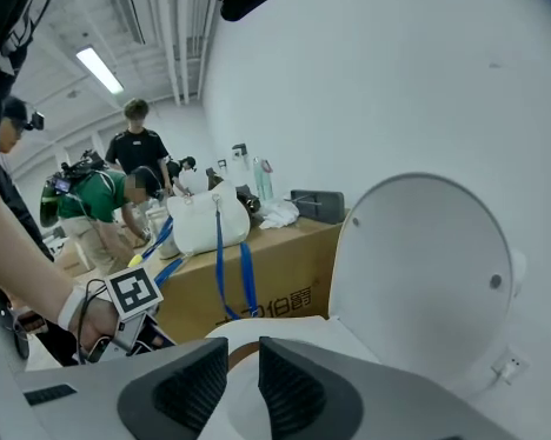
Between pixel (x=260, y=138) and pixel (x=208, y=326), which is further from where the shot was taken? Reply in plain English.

My answer is pixel (x=260, y=138).

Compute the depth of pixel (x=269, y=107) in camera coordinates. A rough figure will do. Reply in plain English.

Somewhere near 1.08 metres.

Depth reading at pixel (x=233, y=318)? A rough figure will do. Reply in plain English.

I'd say 0.47 metres.

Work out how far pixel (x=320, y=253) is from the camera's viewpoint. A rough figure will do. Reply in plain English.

Pixel (x=320, y=253) sits about 0.57 metres away.

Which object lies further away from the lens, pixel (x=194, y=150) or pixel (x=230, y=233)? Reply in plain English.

My answer is pixel (x=194, y=150).

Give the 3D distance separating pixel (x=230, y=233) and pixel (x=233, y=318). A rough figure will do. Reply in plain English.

Approximately 0.26 metres.

